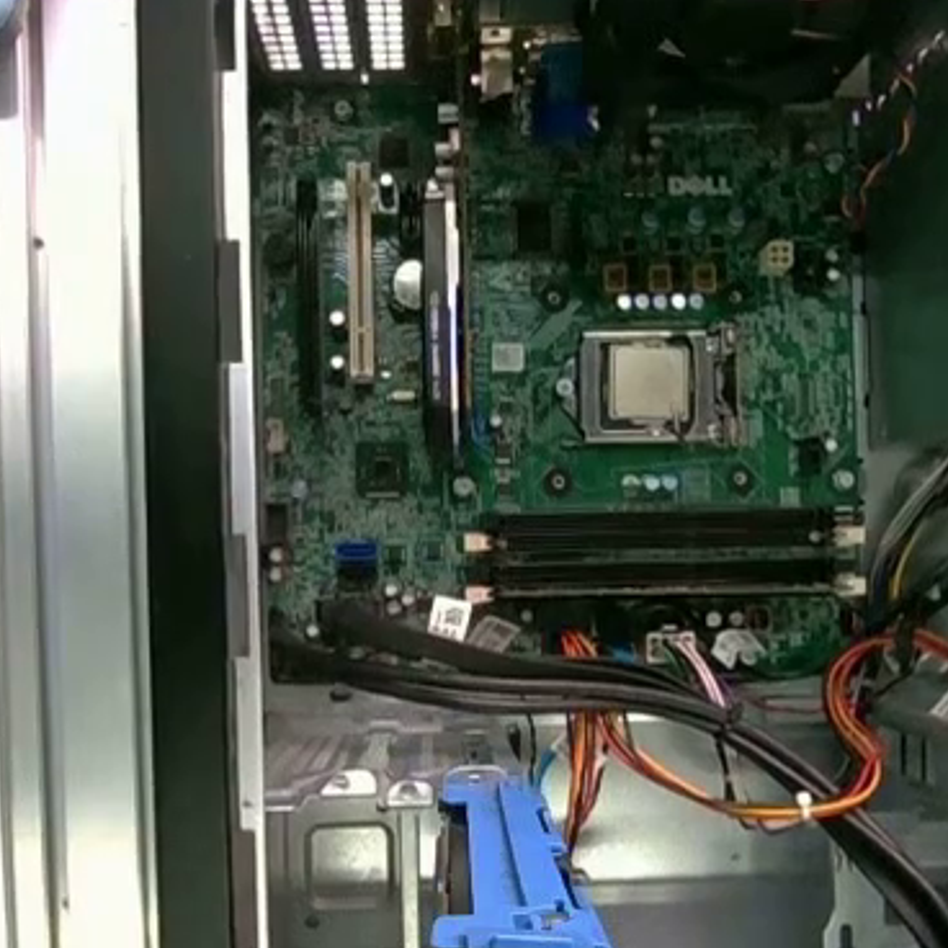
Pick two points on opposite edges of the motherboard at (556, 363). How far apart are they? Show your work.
Physical size ≈ 20.9 cm
Opposite edges: (556, 106), (556, 629)
Size in the image = 629 - 106 = 523 px
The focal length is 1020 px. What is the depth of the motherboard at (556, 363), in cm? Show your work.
Depth = focal length * physical size / size in the image = 1020 * 20.9 / 523 = 40.8 cm
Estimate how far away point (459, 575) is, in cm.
41.1
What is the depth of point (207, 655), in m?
0.26
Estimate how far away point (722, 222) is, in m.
0.42
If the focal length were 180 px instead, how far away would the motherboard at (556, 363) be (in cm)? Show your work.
Depth = focal length * physical size / size in the image = 180 * 20.9 / 523 = 7.2 cm
